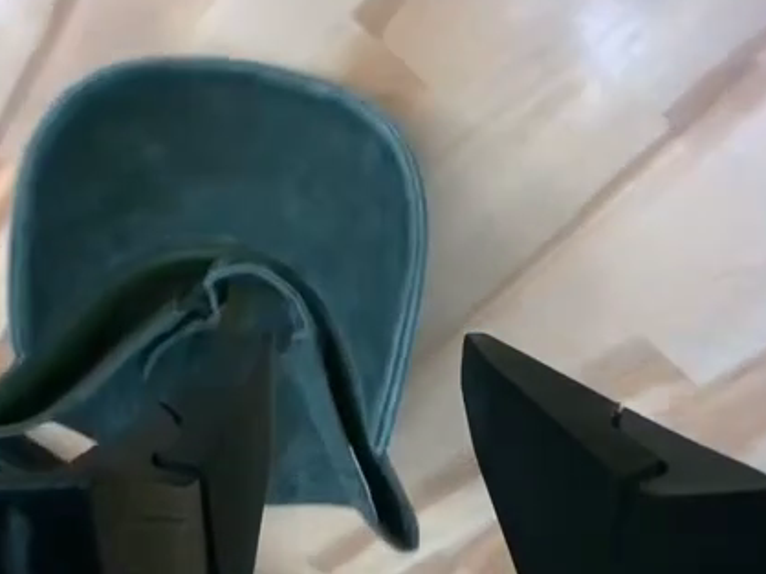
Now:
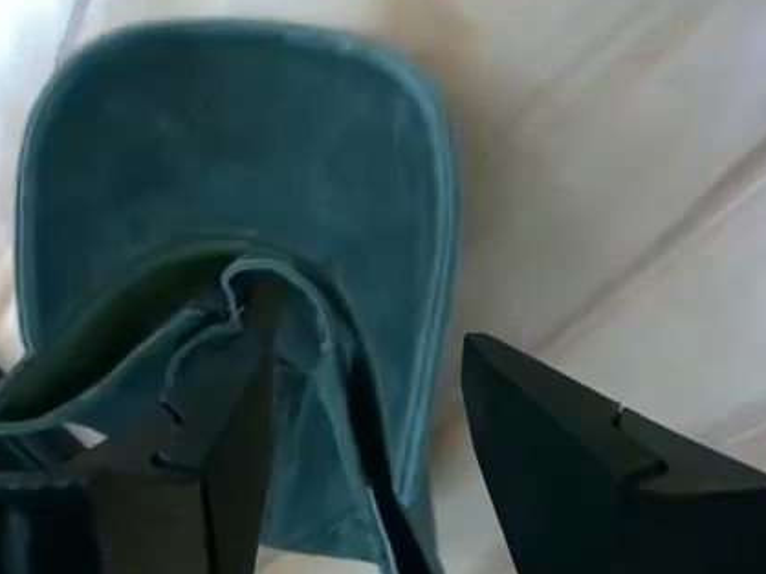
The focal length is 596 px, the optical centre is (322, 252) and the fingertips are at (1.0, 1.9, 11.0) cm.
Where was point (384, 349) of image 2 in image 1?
[358, 336]
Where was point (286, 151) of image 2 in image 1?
[265, 174]
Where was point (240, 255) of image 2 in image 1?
[219, 260]
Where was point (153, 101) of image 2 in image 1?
[145, 129]
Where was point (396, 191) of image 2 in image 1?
[365, 209]
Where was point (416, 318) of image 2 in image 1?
[391, 312]
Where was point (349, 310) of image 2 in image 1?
[319, 304]
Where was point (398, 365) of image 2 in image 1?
[372, 349]
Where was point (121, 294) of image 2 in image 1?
[105, 299]
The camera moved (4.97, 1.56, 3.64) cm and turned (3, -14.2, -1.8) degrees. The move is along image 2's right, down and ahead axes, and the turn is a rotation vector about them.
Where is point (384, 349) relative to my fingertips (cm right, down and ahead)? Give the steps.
In image 1: (358, 336)
Lens distortion: small
Corrected for the turn = (358, 336) rotated by (-3, 14.2, 1.8) degrees = (509, 377)
Disparity in x = 509 - 384 = 125 px
Pixels from centre = 509 - 322 = 187 px
Depth = (focal length · move right - pixels from centre · move ahead) / disparity = (596 · 4.97 - 187 · 3.64) / 125 = (2962.12 - 680.68) / 125 = 2281.44 / 125 = 18.3 cm
Right of the camera = (x - centre x) · depth / focal length = (384 - 322) · 18.3 / 596 = 1.9 cm
Down from the camera = (y - centre y) · depth / focal length = (349 - 252) · 18.3 / 596 = 3.0 cm
Offset = (right, down, depth) - fingertips = (1.9, 3.0, 18.3) - (1.0, 1.9, 11.0) = (0.9, 1.1, 7.3) cm
Between the fingers? no
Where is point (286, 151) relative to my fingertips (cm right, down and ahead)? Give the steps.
In image 1: (265, 174)
Lens distortion: small
Corrected for the turn = (265, 174) rotated by (-3, 14.2, 1.8) degrees = (416, 206)
Disparity in x = 416 - 286 = 130 px
Pixels from centre = 416 - 322 = 94 px
Depth = (focal length · move right - pixels from centre · move ahead) / disparity = (596 · 4.97 - 94 · 3.64) / 130 = (2962.12 - 342.16) / 130 = 2619.96 / 130 = 20.2 cm
Right of the camera = (x - centre x) · depth / focal length = (286 - 322) · 20.2 / 596 = -1.2 cm
Down from the camera = (y - centre y) · depth / focal length = (151 - 252) · 20.2 / 596 = -3.4 cm
Offset = (right, down, depth) - fingertips = (-1.2, -3.4, 20.2) - (1.0, 1.9, 11.0) = (-2.2, -5.3, 9.2) cm
Between the fingers? no
